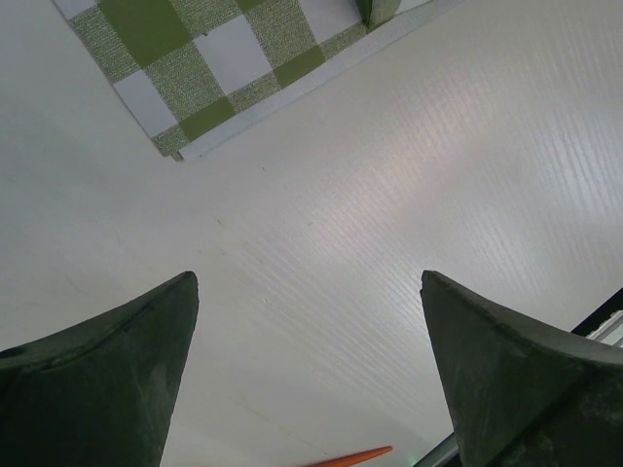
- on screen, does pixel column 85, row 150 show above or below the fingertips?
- Pixel column 85, row 150 appears above the fingertips in the picture.
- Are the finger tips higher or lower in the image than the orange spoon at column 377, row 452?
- The finger tips are higher in the image.
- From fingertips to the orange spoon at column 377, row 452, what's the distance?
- Looks like 236 mm.
